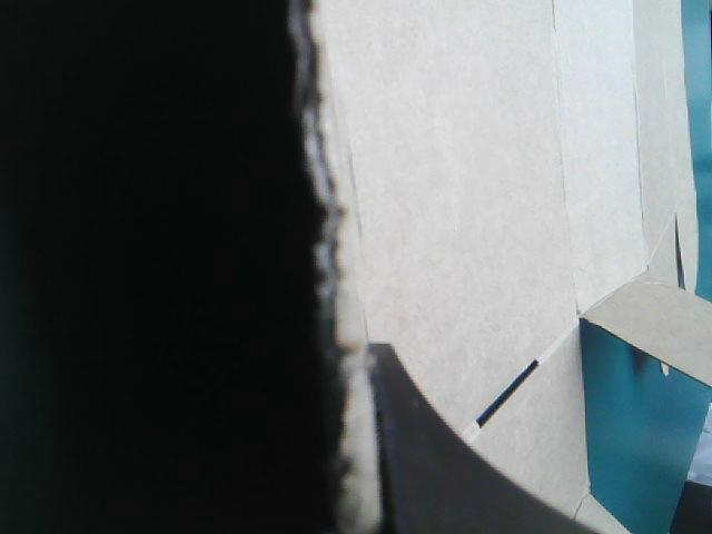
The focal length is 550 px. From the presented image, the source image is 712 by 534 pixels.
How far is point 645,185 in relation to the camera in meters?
0.406

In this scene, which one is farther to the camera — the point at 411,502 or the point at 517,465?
the point at 517,465

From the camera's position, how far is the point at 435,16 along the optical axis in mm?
181

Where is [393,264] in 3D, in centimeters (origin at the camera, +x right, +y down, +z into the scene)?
(1.3, 0.8, 16.8)

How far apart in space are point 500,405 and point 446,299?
0.220 ft

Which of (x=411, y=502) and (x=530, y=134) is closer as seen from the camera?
(x=411, y=502)

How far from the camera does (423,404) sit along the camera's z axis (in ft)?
0.294

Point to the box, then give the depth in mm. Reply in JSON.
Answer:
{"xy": [467, 199], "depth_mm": 202}

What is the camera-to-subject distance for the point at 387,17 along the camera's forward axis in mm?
161

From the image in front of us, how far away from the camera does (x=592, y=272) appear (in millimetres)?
320

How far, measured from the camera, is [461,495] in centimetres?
6.5

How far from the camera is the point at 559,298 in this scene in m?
0.279

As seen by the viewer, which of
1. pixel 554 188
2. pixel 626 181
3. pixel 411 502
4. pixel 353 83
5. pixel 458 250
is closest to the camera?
pixel 411 502

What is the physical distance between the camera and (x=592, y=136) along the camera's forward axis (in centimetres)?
31.1

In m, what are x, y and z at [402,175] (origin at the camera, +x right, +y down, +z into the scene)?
(0.016, -0.020, 0.170)

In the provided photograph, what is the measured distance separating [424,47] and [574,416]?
226 millimetres

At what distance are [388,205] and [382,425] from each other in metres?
0.090

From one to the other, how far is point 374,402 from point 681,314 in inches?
11.93
